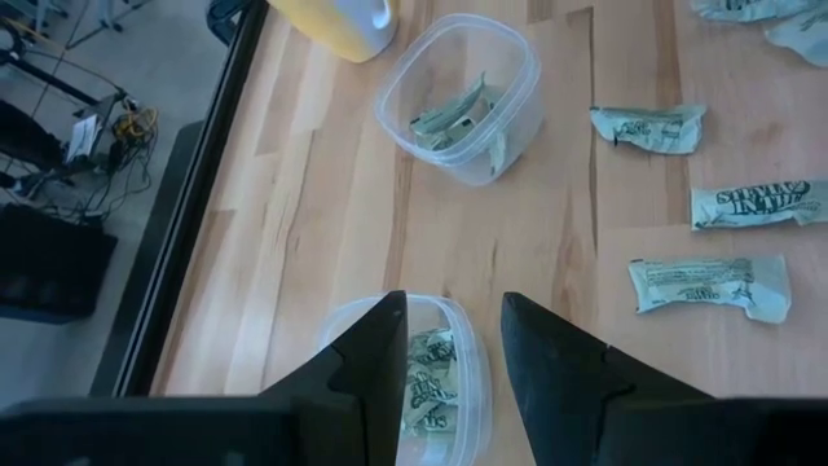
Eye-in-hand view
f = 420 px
If the arm jogs its gripper a bit to the left in the camera image, does that move it toward or away from the pale green-and-white paper wrapper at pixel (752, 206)?
away from
If this image were projected onto a see-through screen, is the pale green-and-white paper wrapper on the right or left for viewers on the projector's side?
right
